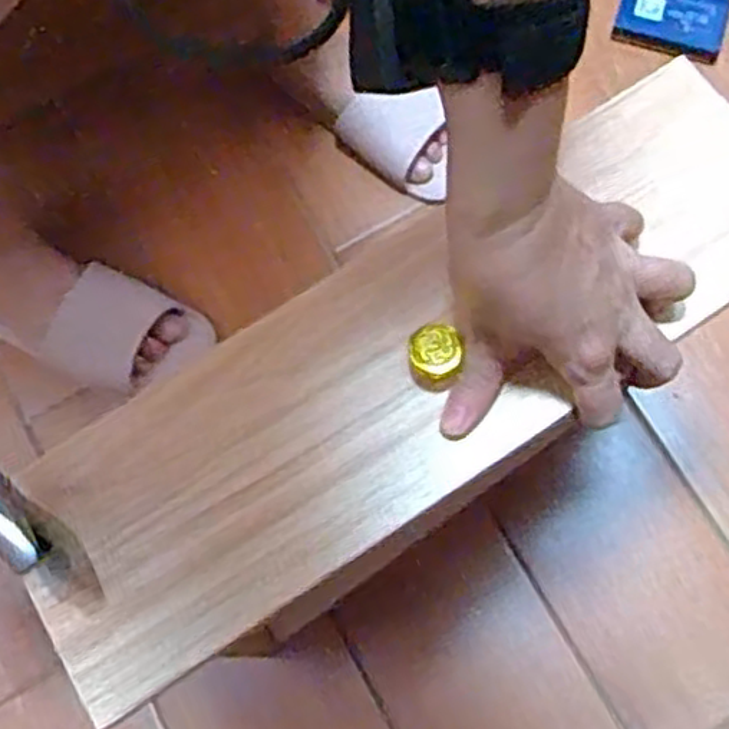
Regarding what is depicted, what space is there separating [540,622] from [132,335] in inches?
16.47

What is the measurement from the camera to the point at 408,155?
81.9cm

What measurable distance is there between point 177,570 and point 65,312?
44.1cm

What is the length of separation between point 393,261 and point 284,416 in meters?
0.09

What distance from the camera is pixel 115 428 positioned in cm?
42.6

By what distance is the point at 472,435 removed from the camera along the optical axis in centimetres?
40.2

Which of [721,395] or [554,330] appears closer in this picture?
[554,330]

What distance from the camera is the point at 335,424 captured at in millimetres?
415

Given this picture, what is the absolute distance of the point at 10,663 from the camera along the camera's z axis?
29.84 inches

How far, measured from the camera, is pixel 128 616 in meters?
0.39

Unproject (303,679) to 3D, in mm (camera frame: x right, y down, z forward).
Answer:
(-48, 249, 735)

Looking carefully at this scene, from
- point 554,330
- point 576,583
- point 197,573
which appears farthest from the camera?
point 576,583

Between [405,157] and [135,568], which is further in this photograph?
[405,157]

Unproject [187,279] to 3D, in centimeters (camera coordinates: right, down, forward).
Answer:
(-16.0, -7.8, 82.8)

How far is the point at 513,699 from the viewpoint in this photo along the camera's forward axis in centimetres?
72.0

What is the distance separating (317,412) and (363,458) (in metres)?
0.03

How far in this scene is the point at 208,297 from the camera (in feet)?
2.71

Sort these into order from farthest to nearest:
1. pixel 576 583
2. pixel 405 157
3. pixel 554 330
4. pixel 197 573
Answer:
pixel 405 157, pixel 576 583, pixel 197 573, pixel 554 330

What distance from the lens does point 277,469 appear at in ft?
1.36

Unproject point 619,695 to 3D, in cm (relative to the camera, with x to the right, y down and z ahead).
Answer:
(19.8, 25.7, 71.1)

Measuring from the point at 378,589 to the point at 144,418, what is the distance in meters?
0.37

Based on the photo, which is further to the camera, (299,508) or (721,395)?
(721,395)

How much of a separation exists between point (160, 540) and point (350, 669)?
37.5cm
